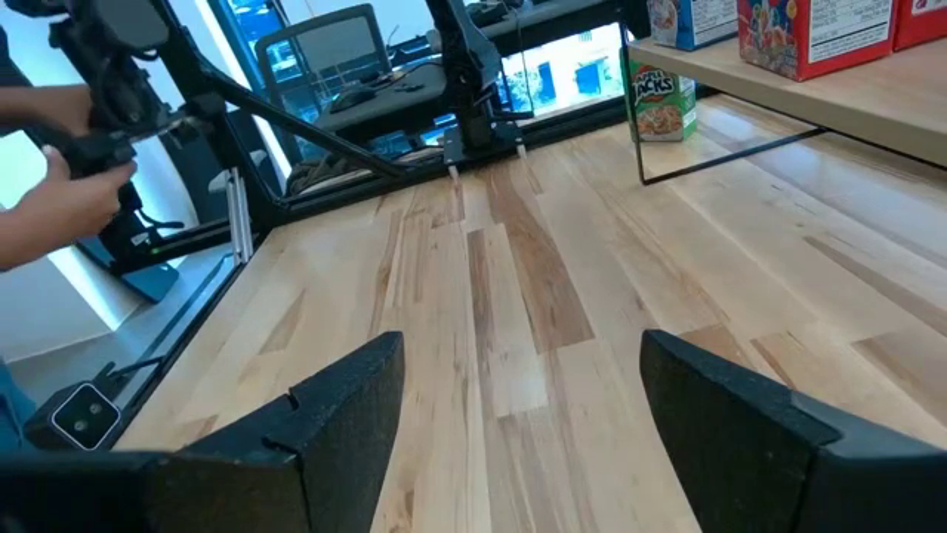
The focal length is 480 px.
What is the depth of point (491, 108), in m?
0.728
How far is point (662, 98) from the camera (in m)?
0.580
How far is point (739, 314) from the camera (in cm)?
32.4
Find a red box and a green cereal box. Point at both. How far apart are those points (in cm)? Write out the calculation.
Red box: pixel (807, 37), depth ≈ 23.1 cm
Green cereal box: pixel (666, 98), depth ≈ 57.7 cm
Difference in the image plane ≈ 11.3 cm
Depth difference = 57.7 − 23.1 = 34.6 cm
Total distance = √(difference in the image plane² + depth difference²) = √(11.3² + 34.6²) = 36.4 cm
